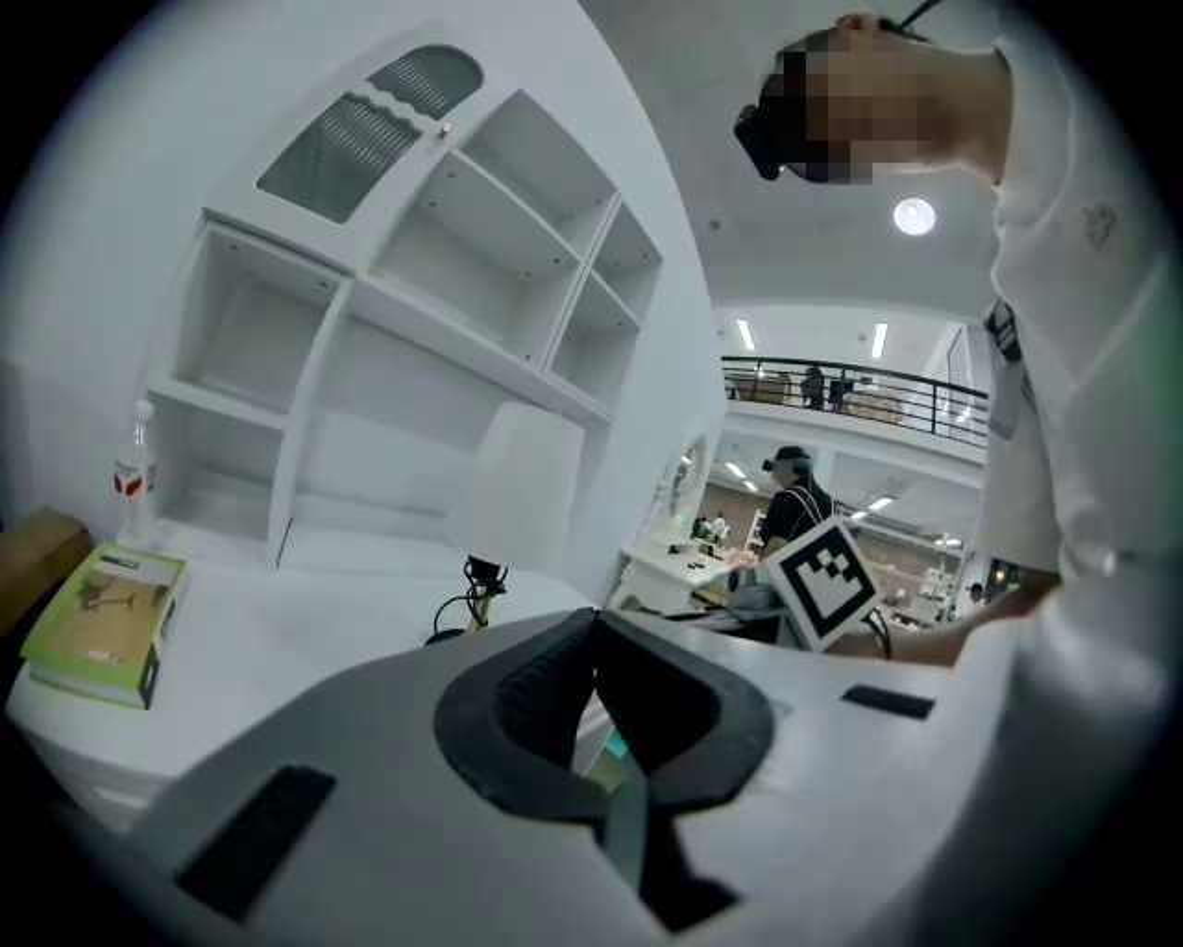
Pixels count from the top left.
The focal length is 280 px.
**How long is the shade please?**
0.173 meters.

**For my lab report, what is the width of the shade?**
0.116 meters.

